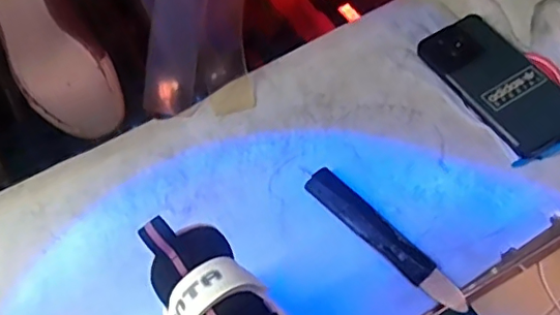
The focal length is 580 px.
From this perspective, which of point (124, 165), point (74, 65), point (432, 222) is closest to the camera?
point (432, 222)

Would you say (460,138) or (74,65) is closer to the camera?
(460,138)

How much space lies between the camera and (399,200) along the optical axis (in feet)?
1.724

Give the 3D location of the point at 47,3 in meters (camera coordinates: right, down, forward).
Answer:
(-0.255, -0.169, 0.639)

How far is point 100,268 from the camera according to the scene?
1.632 feet

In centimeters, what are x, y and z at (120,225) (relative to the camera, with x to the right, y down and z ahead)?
(-14.2, 6.1, 51.8)

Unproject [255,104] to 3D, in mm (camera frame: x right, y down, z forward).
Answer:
(-25, -53, 590)

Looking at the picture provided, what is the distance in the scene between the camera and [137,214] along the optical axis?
1.718 ft

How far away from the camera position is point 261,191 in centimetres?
53.9

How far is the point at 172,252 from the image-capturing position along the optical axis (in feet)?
1.082

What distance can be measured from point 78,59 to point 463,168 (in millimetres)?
410

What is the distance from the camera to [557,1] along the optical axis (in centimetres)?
58.1

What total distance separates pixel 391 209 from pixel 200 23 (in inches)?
9.54

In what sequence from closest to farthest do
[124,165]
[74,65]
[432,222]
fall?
[432,222], [124,165], [74,65]

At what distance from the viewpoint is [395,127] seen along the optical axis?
571 mm

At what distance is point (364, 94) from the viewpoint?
59.4 centimetres

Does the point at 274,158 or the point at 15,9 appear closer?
the point at 274,158

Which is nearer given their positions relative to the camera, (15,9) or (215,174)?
(215,174)

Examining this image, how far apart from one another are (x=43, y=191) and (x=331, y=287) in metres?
0.281

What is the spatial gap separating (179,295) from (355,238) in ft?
0.701

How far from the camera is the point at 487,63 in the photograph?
58.2 cm

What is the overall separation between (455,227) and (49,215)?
36.4 cm

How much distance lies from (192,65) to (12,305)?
0.872ft
